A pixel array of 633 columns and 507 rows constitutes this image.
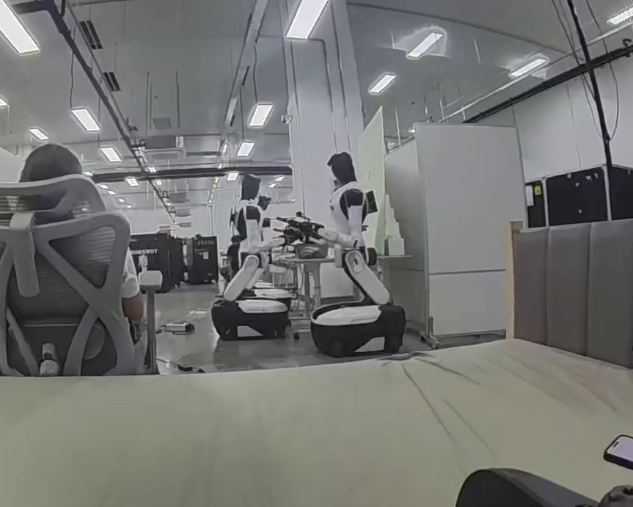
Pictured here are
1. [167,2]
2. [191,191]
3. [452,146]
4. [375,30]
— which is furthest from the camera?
[191,191]

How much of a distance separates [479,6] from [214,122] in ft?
18.040

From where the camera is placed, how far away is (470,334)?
3.293 meters

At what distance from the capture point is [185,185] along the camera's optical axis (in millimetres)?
7434

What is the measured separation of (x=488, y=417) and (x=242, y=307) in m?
3.144

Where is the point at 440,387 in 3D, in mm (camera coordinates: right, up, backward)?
(280, -287, -871)

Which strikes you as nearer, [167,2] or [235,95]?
[167,2]

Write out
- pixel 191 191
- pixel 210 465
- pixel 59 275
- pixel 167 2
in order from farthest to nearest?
pixel 191 191, pixel 167 2, pixel 59 275, pixel 210 465

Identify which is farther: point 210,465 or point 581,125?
point 581,125

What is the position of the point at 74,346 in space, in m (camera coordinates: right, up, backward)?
(-0.664, -0.261, -1.001)

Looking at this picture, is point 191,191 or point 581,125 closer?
point 581,125

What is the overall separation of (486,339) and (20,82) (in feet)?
25.505

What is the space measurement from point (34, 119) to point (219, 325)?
6.104 metres

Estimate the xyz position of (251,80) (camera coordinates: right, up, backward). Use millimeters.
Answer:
(-1048, 3059, -6908)

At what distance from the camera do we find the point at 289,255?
392.5 centimetres

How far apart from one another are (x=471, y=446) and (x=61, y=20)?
506.3 cm

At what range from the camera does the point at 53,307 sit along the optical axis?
97.6cm

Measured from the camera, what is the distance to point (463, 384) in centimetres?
88.3

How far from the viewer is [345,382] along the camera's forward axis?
948mm

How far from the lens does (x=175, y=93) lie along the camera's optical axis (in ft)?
24.186

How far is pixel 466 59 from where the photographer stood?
7201mm

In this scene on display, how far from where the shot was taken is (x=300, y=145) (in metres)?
6.042

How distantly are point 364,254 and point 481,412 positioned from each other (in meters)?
2.518
